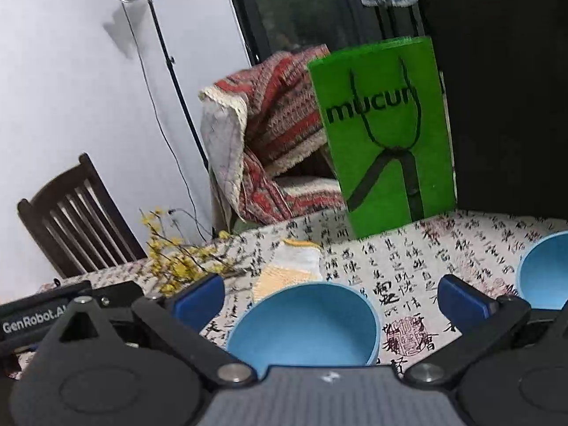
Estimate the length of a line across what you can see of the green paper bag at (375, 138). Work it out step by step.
Real span ≈ 17.2 cm
Endpoints: (329, 150), (447, 120)
Span in the image = √((447 − 329)² + (150 − 120)²) = 122 px
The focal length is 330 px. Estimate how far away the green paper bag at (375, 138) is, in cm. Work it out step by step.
Depth = focal length × real span / span in the image = 330 × 17.2 / 122 = 46.5 cm
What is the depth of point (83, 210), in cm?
89.9
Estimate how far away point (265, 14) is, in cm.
162.1
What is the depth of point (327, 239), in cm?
52.7
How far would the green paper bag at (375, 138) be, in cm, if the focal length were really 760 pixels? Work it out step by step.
Depth = focal length × real span / span in the image = 760 × 17.2 / 122 = 107.1 cm
